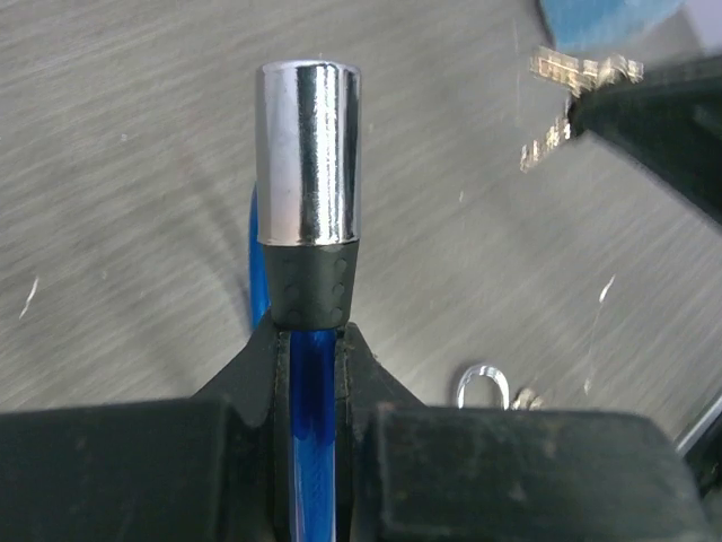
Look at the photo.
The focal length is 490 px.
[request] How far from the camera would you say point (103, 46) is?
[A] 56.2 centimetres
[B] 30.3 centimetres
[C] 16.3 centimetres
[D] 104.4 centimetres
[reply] [B]
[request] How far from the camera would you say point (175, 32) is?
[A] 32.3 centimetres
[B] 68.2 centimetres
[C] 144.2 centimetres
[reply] [A]
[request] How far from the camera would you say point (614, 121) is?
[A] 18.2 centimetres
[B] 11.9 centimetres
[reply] [A]
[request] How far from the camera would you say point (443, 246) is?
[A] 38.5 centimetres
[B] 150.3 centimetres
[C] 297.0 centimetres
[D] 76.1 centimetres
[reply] [A]
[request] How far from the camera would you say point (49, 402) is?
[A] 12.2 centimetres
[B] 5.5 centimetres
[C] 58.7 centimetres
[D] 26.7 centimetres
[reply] [D]
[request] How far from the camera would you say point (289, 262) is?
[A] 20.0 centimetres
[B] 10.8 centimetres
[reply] [B]
